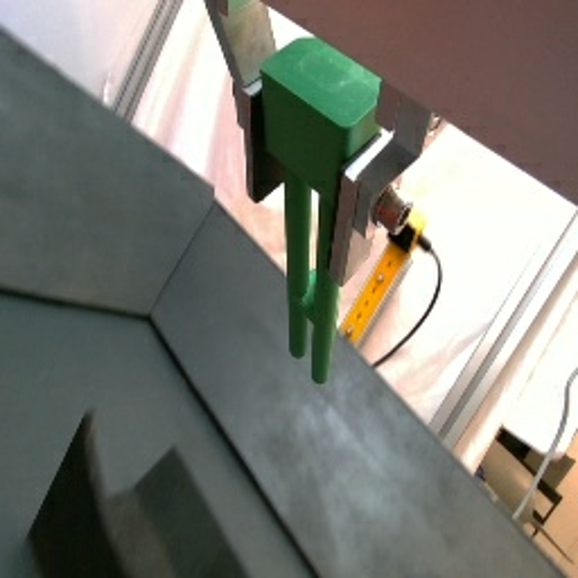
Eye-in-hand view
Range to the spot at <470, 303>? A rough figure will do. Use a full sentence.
From the viewpoint of this photo, the spot at <470, 303> is 54cm away.
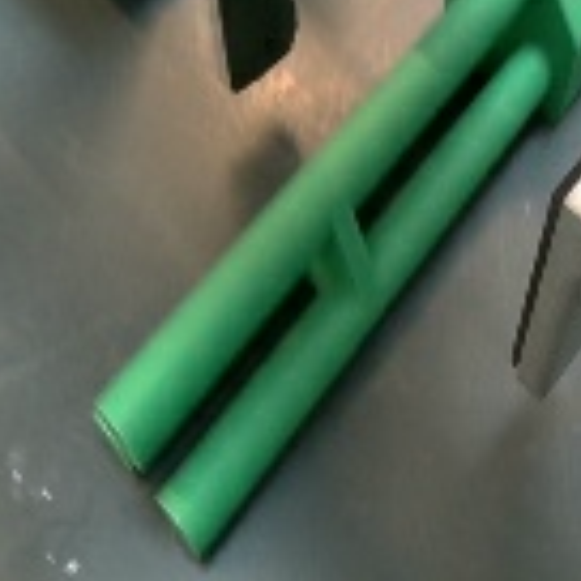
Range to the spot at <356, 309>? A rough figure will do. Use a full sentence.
From the viewpoint of this photo, the spot at <356, 309> is 14cm away.
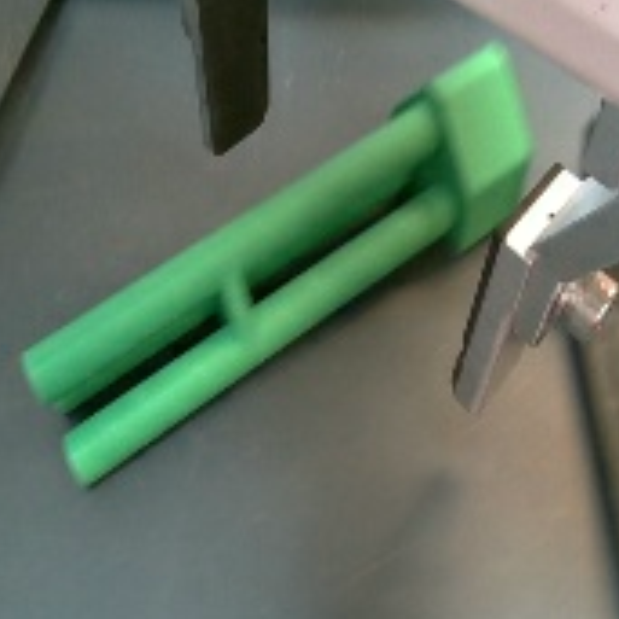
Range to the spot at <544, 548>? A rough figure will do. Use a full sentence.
From the viewpoint of this photo, the spot at <544, 548> is 14cm away.
